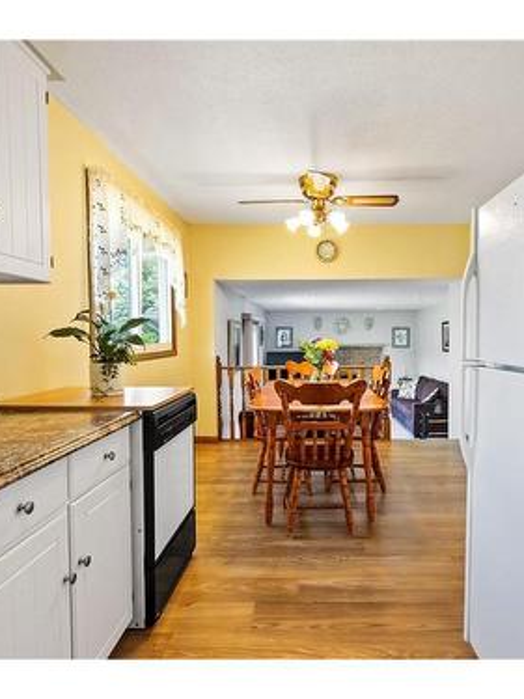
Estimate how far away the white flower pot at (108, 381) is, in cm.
217.2
